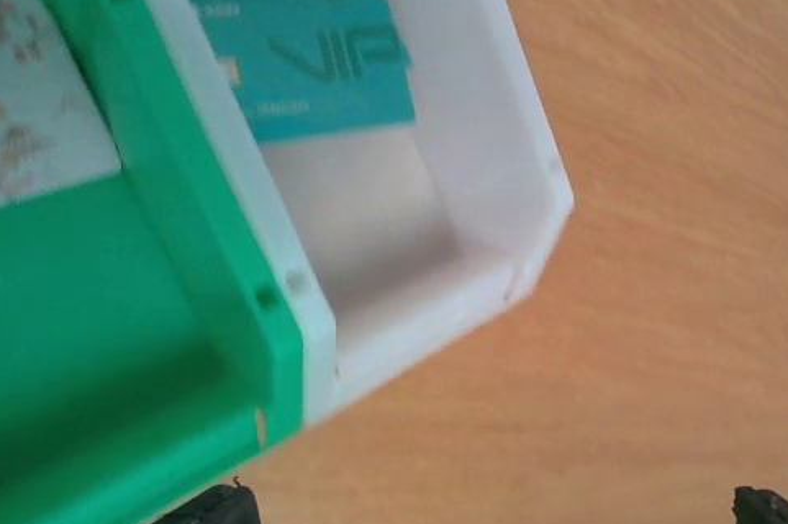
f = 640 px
Suppose a detector swapped the horizontal pixel positions of the pale patterned card at 40,140 and the teal credit card at 298,25, with x growing rightward. Would the x-value it gives the teal credit card at 298,25 be too large or too small?
too small
In a pixel editor, which arrow, right or left, would you hold to drag a marker placed on the pale patterned card at 40,140 over to the teal credit card at 298,25?
right
